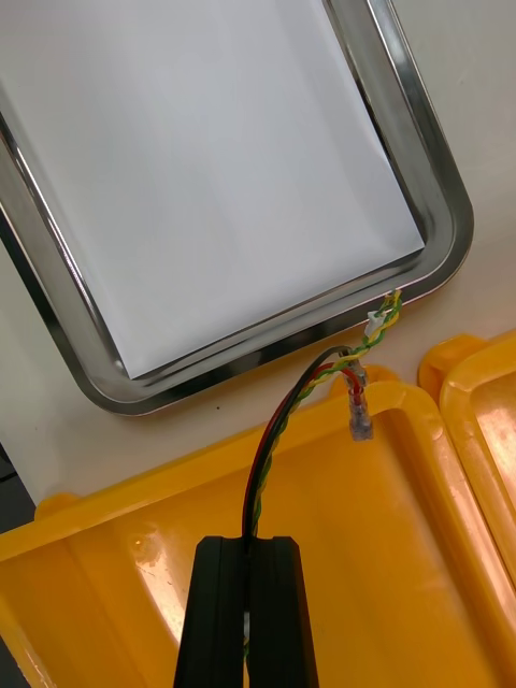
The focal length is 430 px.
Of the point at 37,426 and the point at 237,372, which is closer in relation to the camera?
the point at 237,372

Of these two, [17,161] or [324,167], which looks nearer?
[324,167]

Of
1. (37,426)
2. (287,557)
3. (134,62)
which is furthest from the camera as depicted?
(37,426)

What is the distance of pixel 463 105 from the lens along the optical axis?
24.7 centimetres

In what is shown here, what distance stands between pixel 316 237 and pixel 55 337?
0.177 m

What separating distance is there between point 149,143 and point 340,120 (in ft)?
0.391

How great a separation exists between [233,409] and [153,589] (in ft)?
0.537

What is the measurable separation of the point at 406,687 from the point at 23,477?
335mm

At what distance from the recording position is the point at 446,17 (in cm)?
24.0

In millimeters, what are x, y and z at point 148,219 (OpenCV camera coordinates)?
(-66, -81, 277)

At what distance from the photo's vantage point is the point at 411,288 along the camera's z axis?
0.237m

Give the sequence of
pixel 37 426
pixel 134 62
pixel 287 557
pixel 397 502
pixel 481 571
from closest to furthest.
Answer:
pixel 287 557, pixel 481 571, pixel 134 62, pixel 397 502, pixel 37 426

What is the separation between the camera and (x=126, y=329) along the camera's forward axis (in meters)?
0.293

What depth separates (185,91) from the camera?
10.26 inches

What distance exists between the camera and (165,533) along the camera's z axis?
1.046 feet

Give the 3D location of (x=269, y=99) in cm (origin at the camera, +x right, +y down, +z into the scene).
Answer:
(1.2, -14.8, 25.6)

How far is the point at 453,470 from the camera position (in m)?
0.219

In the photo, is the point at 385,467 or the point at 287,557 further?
the point at 385,467

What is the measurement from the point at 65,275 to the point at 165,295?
6.8 centimetres

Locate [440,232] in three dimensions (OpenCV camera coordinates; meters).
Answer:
(0.110, -0.064, 0.244)

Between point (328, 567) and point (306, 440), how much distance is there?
14.1 cm

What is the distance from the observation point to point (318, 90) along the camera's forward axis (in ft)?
0.826

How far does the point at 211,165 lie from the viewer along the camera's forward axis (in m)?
0.267
